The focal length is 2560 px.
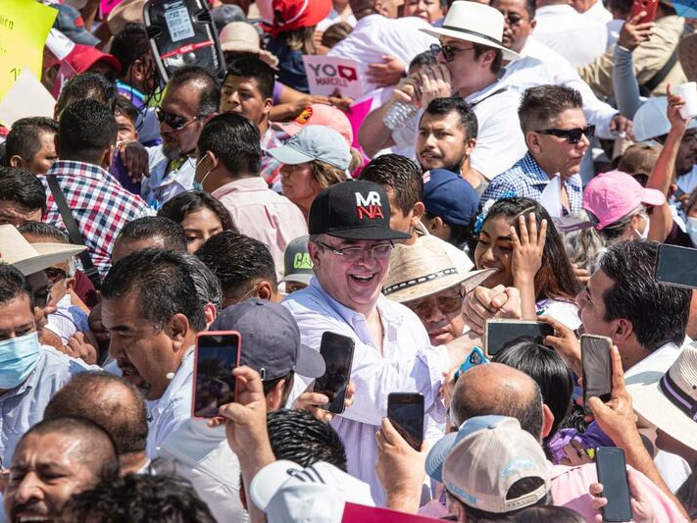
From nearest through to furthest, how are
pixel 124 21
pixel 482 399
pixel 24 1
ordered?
1. pixel 482 399
2. pixel 24 1
3. pixel 124 21

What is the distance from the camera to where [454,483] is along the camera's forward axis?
6.72 m

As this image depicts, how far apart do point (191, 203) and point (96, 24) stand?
10963mm

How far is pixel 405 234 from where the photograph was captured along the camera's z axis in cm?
964

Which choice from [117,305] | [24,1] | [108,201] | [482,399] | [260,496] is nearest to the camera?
[260,496]

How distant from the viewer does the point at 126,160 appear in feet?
51.7

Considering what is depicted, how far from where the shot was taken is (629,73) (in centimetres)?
1814

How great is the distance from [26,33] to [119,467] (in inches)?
391

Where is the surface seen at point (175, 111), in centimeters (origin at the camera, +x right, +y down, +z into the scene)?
(-106, -92, 1566)

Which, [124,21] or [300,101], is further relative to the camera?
[124,21]

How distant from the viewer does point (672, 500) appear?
25.3 ft

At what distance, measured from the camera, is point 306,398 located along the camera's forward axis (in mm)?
8054

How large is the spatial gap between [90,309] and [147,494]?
7554 mm

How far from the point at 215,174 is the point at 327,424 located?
6.48 m

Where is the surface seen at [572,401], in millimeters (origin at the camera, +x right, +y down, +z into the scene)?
(791, 496, 9064)

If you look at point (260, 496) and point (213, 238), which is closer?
point (260, 496)

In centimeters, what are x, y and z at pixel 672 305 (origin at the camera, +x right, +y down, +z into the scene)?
(123, 17, 969)

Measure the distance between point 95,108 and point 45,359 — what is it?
14.1ft

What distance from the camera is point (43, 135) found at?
49.4 ft

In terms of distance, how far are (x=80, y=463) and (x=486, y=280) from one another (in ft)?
18.7

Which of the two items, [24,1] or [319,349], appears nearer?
[319,349]

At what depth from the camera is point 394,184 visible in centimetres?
1209

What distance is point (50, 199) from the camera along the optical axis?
44.7 ft
